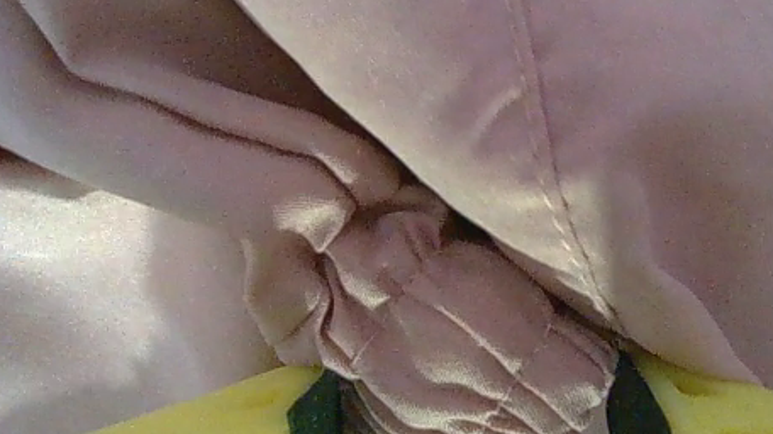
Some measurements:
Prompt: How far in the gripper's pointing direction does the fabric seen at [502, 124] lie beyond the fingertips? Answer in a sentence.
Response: The fingertips would draw even with the fabric seen at [502, 124] after a forward move of 0.6 cm.

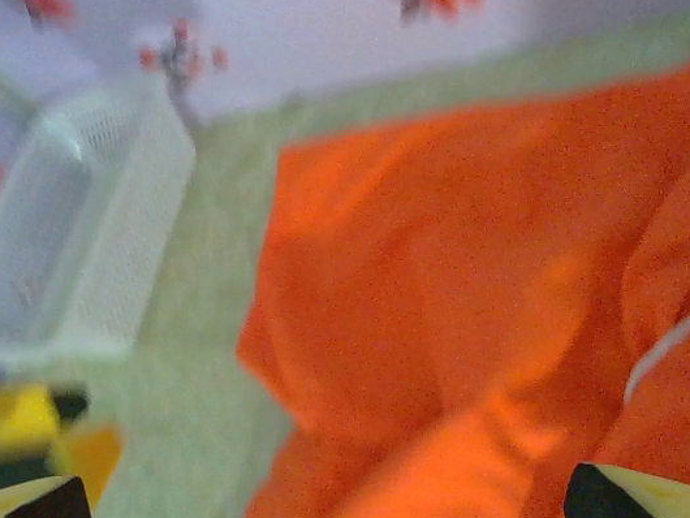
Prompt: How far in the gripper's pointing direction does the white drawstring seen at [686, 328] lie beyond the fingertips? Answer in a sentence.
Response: The fingertips would draw even with the white drawstring seen at [686, 328] after a forward move of 16.7 cm.

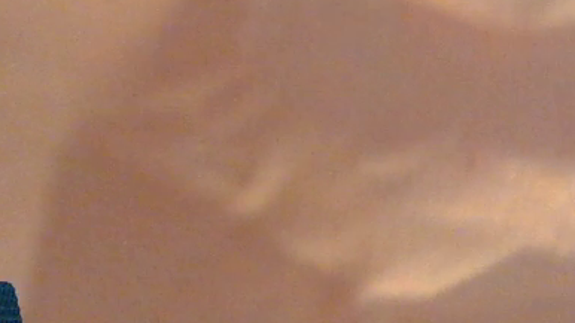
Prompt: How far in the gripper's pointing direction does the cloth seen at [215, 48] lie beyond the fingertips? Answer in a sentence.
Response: The fingertips would draw even with the cloth seen at [215, 48] after a forward move of 10.7 cm.

